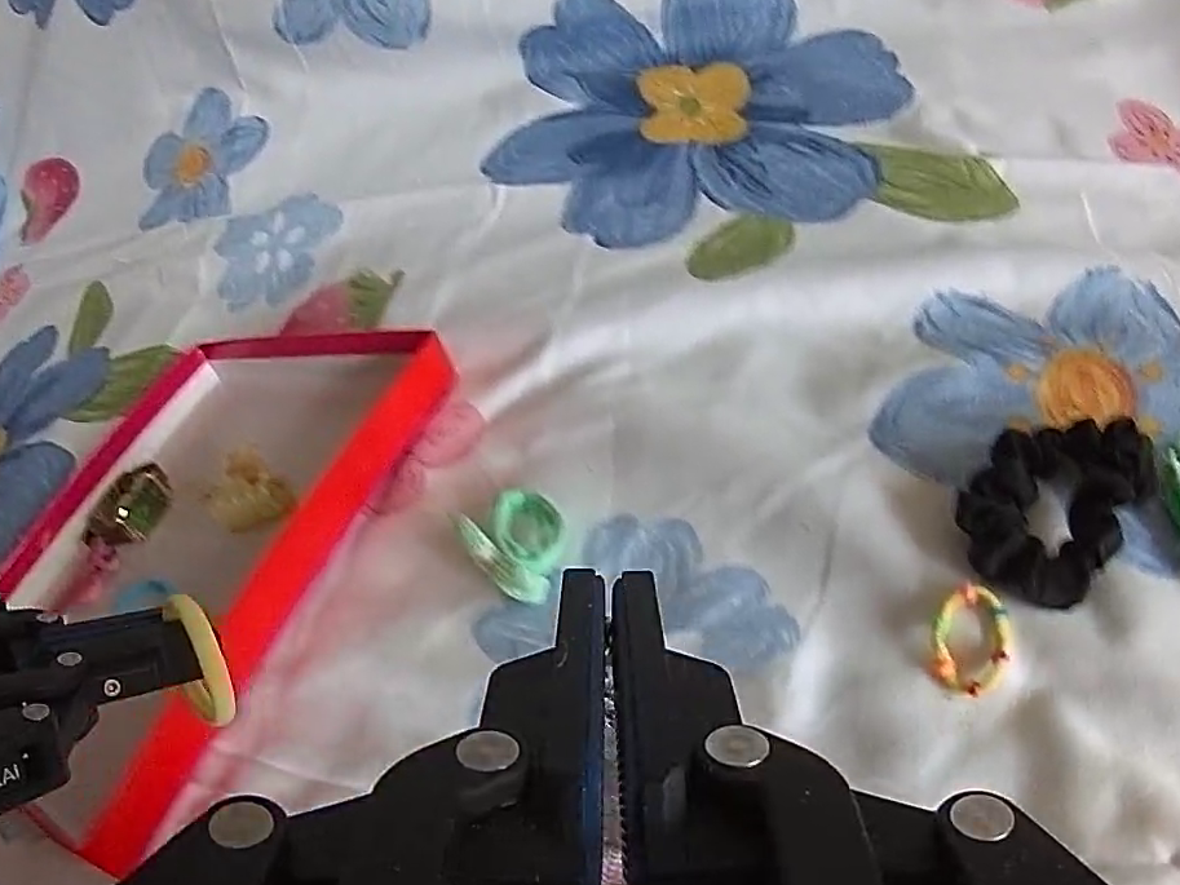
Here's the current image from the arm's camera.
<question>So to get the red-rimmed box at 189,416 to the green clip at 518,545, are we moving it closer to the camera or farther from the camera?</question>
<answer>Closer.</answer>
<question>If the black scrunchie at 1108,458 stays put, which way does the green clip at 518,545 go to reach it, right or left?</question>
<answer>Right.</answer>
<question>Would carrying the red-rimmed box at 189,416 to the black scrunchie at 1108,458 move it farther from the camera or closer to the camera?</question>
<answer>Closer.</answer>
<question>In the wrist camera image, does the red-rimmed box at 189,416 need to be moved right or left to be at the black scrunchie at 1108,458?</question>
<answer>Right.</answer>
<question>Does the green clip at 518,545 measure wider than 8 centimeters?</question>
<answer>No.</answer>
